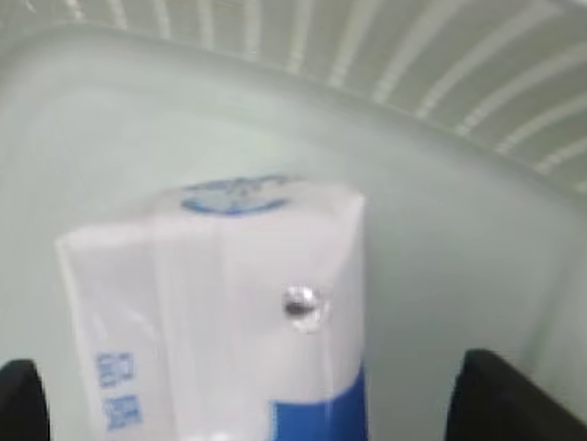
Do you have the milk in sight? Yes or no?
Yes
